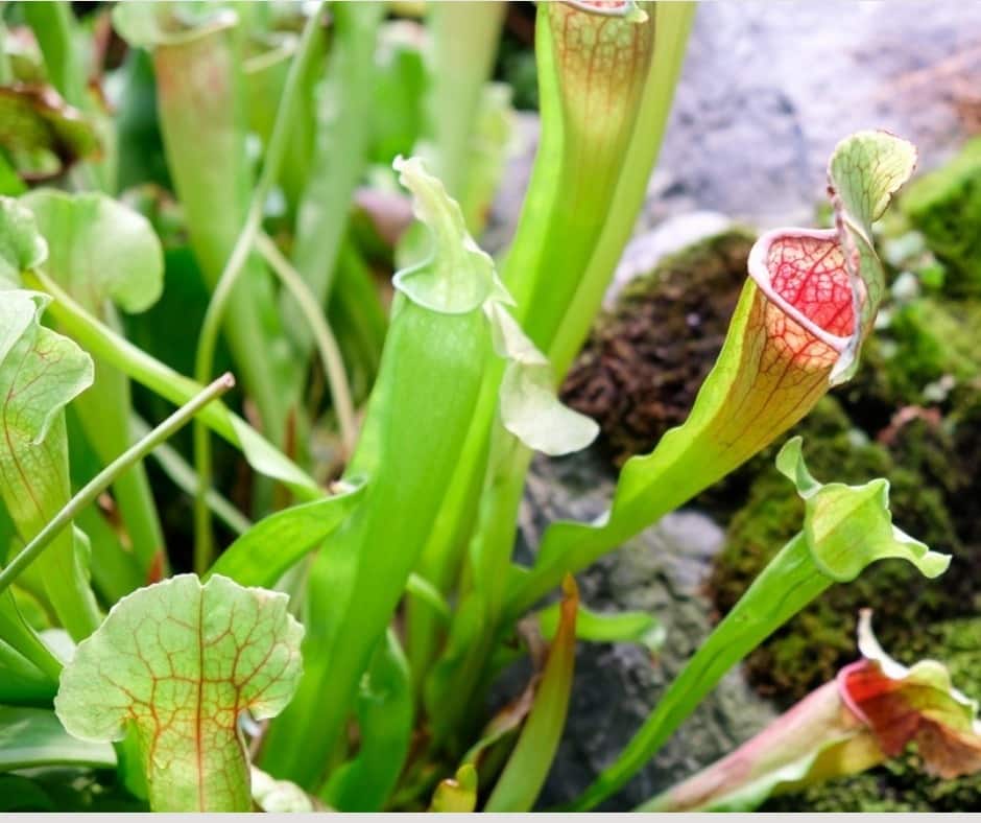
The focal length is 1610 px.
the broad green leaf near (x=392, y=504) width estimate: 29 mm.
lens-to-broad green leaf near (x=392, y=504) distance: 486 mm.
